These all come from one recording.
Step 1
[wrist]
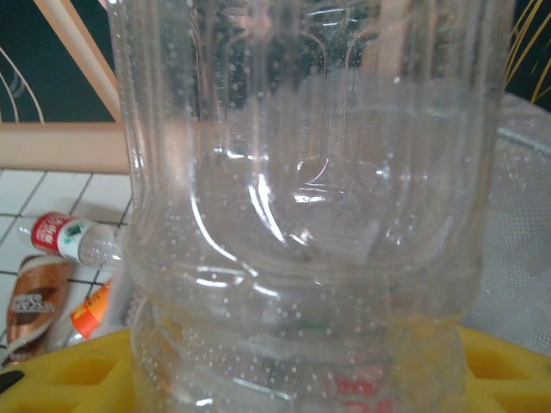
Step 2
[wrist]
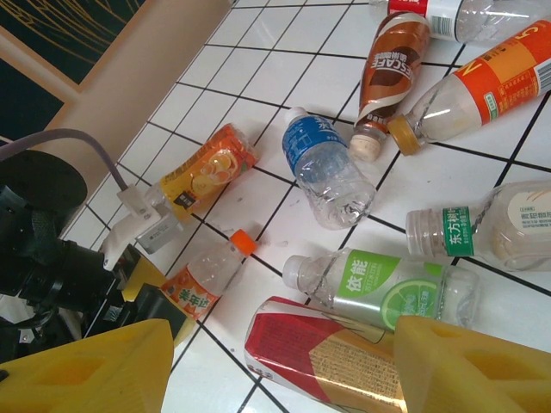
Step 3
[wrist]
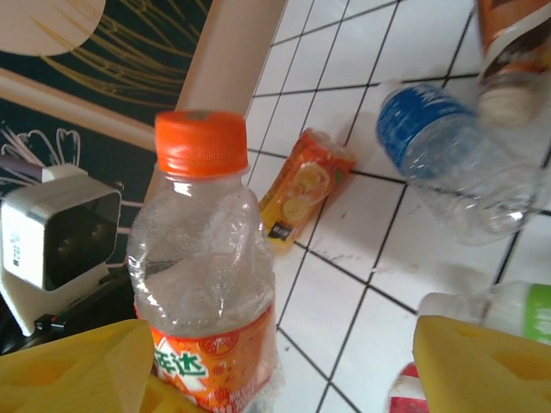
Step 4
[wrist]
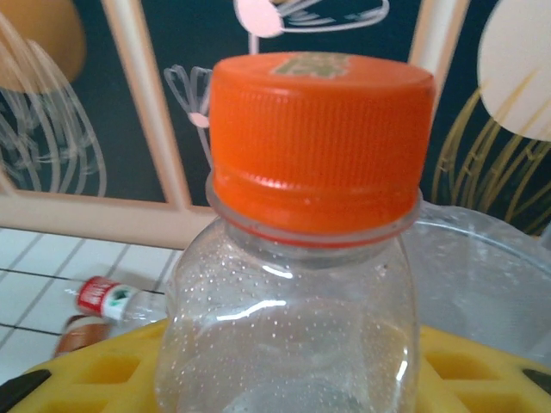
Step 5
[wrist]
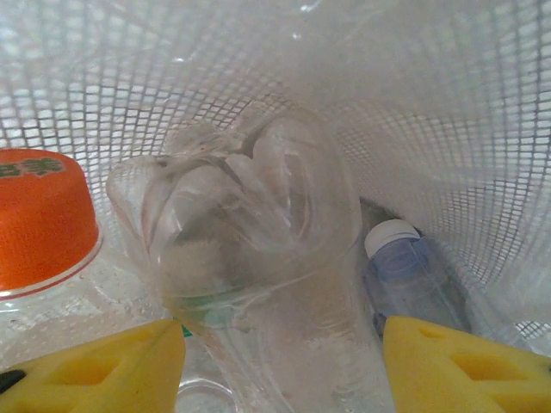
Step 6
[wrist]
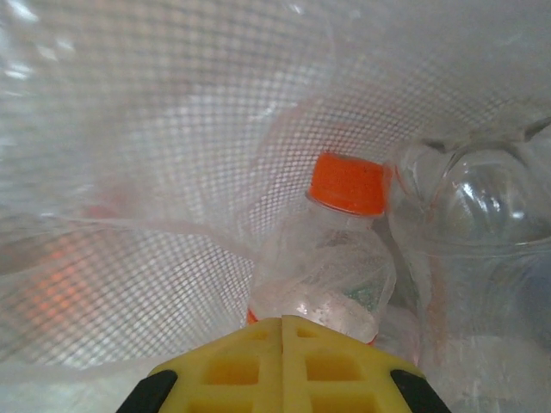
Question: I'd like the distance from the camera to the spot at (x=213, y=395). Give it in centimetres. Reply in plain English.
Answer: I'd estimate 5.8 cm.

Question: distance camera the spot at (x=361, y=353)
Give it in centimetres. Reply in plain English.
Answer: 7.0 cm.

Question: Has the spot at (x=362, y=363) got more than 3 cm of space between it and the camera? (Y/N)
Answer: Y

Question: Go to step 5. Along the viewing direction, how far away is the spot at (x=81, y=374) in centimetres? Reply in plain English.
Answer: About 7.0 cm from the camera.

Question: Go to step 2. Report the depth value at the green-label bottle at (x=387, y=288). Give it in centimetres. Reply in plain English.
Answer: It's roughly 25.6 cm from the lens.

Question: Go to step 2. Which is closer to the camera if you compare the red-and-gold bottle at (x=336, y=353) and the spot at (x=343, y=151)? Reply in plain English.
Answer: the red-and-gold bottle at (x=336, y=353)

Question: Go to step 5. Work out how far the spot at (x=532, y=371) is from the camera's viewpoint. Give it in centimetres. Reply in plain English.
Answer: It's 6.2 cm away.

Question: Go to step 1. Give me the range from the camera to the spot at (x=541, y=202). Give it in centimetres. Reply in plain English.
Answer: Estimated at 18.4 cm.

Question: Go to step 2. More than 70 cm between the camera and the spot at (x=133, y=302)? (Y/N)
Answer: N

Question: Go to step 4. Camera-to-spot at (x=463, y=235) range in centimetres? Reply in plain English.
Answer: Roughly 30.1 cm.

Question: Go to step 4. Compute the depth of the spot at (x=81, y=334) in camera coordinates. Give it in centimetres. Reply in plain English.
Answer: Its depth is about 47.8 cm.

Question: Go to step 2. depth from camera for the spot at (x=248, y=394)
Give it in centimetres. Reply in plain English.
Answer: Close to 33.1 cm.

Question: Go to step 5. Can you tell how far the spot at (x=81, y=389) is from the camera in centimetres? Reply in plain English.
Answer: The depth is 5.8 cm.

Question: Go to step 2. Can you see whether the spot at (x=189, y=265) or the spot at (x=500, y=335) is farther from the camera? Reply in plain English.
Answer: The spot at (x=189, y=265) sits farther back.

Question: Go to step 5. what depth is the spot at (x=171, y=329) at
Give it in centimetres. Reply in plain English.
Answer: Somewhere near 8.5 cm.

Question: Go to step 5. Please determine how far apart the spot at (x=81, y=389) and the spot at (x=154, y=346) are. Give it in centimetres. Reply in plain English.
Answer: It comes to 1.8 cm.

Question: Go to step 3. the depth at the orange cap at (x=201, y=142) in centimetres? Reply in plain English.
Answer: Close to 11.1 cm.

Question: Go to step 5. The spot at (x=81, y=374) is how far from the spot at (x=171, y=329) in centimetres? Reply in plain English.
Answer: 2.1 cm

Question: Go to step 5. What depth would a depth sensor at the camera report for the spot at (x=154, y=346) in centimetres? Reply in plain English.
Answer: About 7.4 cm.

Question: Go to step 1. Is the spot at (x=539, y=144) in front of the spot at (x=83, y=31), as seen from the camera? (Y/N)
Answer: Y

